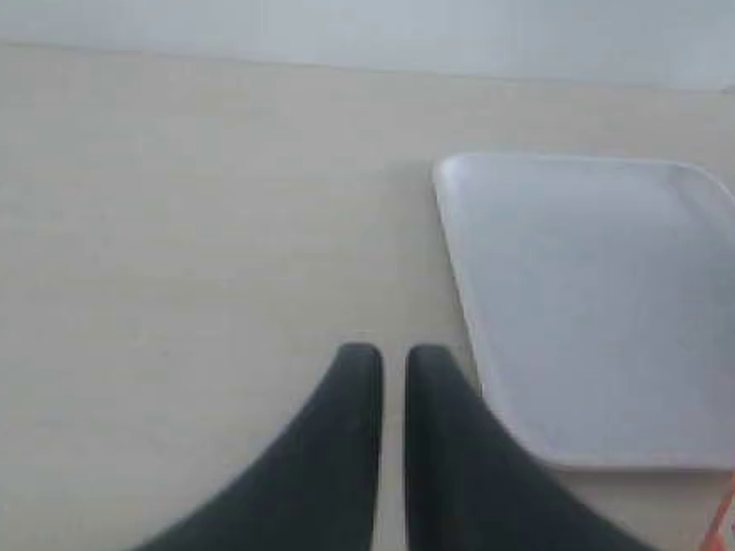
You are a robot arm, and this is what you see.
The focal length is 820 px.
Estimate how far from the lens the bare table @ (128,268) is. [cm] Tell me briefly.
The bare table @ (128,268) is at a depth of 43.8 centimeters.
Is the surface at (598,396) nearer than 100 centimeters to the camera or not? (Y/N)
Y
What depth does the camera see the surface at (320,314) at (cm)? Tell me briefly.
The camera is separated from the surface at (320,314) by 42.0 centimeters.
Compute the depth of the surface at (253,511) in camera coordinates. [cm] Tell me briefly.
The camera sees the surface at (253,511) at a depth of 7.3 centimeters.
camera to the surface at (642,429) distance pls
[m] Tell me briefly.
The surface at (642,429) is at a depth of 0.371 meters.
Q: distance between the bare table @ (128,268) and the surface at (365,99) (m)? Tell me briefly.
The bare table @ (128,268) and the surface at (365,99) are 0.263 meters apart.
